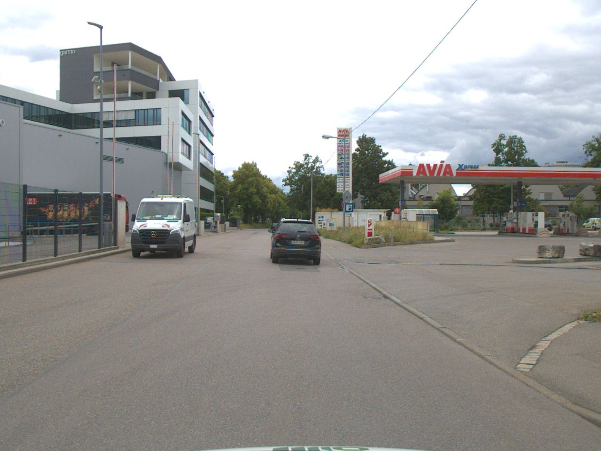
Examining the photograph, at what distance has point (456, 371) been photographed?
6.71 meters

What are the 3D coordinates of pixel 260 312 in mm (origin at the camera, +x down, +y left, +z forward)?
(1423, 686, 10448)

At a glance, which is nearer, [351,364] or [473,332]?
[351,364]

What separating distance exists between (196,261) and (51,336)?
13.6m

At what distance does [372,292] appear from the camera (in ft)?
47.0

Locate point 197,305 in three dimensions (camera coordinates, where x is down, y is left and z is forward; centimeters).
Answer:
(139, 189, 1104)

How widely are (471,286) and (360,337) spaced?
720cm

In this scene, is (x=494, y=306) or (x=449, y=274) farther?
(x=449, y=274)

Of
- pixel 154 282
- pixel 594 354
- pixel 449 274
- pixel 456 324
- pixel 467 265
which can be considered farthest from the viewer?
pixel 467 265

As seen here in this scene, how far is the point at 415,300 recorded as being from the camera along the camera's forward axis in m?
12.7

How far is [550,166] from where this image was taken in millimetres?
50257

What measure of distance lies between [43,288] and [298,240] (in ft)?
33.8

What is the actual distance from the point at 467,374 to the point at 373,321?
3.51m

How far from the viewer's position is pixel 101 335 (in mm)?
8033

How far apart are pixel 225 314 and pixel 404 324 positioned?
9.58 feet

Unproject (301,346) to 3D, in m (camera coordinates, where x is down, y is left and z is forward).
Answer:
(1.46, -0.02, 7.71)

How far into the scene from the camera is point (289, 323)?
9.42m

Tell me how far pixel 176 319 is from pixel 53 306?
2.51 meters

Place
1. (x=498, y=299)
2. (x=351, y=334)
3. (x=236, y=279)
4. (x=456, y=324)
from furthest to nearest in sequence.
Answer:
(x=236, y=279) → (x=498, y=299) → (x=456, y=324) → (x=351, y=334)

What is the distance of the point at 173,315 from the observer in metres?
9.73

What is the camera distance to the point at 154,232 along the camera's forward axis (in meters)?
23.3

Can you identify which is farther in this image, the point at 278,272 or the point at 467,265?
the point at 467,265

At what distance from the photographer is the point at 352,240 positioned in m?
37.4
